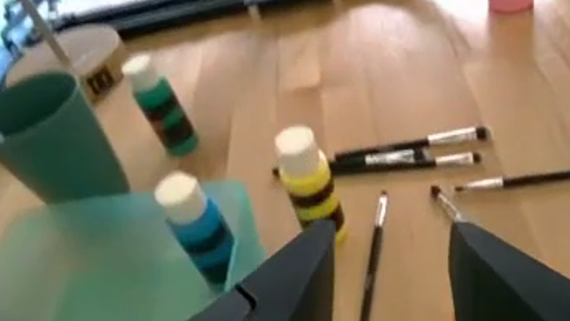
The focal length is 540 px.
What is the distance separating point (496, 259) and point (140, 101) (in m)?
0.442

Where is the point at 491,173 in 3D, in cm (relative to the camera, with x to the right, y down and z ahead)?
(16.4, 1.1, 40.9)

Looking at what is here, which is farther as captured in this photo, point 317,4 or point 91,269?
point 317,4

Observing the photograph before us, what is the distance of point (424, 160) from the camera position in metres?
0.434

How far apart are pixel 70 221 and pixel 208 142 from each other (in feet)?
0.510

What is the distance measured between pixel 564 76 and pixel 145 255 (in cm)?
39.8

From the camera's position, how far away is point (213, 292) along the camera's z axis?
1.324 feet

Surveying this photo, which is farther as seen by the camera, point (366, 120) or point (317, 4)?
point (317, 4)

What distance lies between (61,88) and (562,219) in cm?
40.0

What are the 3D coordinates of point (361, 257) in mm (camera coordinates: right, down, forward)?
(57, 71, 389)

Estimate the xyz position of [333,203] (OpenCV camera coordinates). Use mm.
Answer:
(35, 31, 381)

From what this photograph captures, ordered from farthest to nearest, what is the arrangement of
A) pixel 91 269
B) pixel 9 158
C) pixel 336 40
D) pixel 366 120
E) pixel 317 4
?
pixel 317 4
pixel 336 40
pixel 366 120
pixel 91 269
pixel 9 158

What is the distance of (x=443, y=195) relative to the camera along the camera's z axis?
1.326 ft

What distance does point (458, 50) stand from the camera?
0.533m

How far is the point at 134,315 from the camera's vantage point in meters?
0.410

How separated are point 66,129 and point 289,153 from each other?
0.584 ft

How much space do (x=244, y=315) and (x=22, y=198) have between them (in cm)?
54.1

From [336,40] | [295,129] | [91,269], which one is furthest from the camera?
[336,40]

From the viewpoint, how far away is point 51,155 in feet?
1.359

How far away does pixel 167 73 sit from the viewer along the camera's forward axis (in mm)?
647

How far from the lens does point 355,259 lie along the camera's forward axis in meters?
0.389

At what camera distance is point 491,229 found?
1.228ft
